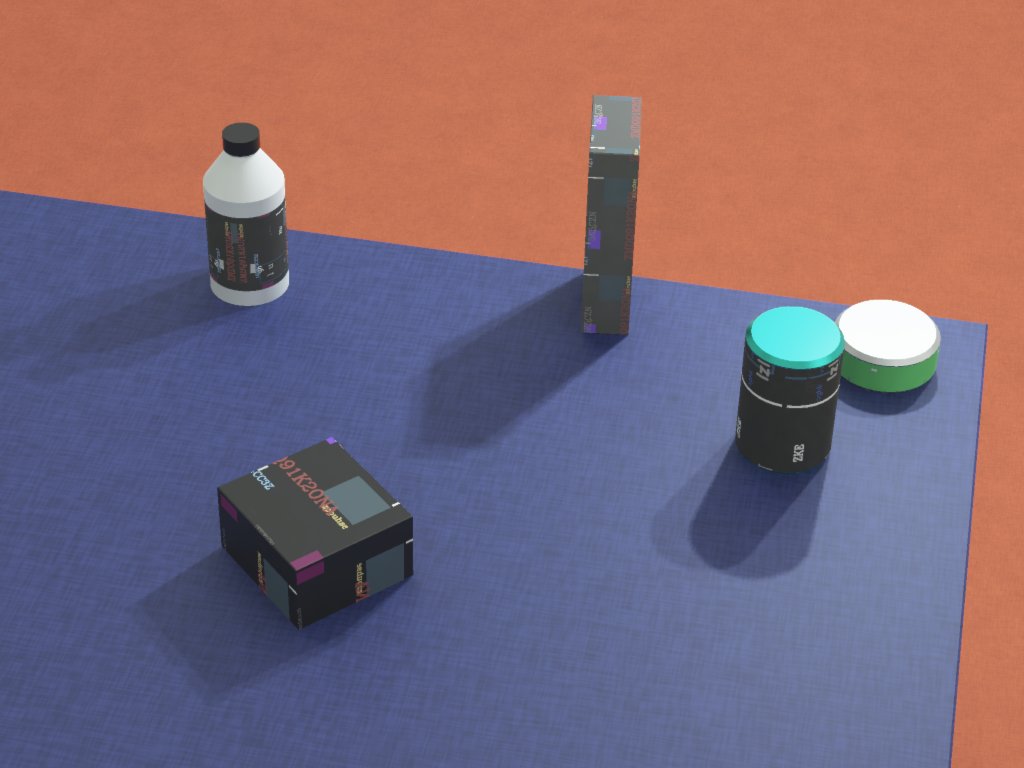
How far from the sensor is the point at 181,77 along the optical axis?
3.734 metres

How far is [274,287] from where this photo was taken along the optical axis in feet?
6.600

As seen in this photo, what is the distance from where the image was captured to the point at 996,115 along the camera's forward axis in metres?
3.695

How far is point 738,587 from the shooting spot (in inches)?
69.47

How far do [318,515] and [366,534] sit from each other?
0.130 ft

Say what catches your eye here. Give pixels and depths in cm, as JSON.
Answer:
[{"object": "bottle", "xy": [246, 221], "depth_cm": 195.9}]

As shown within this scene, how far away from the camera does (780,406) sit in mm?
1817

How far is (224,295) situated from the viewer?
2.013 metres

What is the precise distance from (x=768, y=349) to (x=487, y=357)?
265 millimetres

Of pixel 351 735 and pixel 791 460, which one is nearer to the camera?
pixel 351 735

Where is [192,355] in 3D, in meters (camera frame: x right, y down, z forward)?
(-0.257, -0.023, 1.960)

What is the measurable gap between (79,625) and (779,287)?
1.785 m

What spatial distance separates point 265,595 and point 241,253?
13.68 inches

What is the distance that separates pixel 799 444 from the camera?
183.9 centimetres

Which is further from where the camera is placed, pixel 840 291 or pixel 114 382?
pixel 840 291

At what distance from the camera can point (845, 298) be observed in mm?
3331

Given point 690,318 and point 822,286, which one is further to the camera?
point 822,286

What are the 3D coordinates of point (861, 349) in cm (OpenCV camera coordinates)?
(27.6, -2.7, 192.6)
